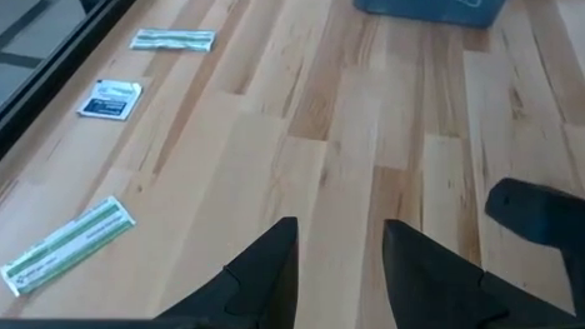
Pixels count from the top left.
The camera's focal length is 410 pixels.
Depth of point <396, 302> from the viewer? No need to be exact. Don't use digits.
nine centimetres

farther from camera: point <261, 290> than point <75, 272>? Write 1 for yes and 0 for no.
0

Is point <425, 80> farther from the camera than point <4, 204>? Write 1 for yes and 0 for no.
1

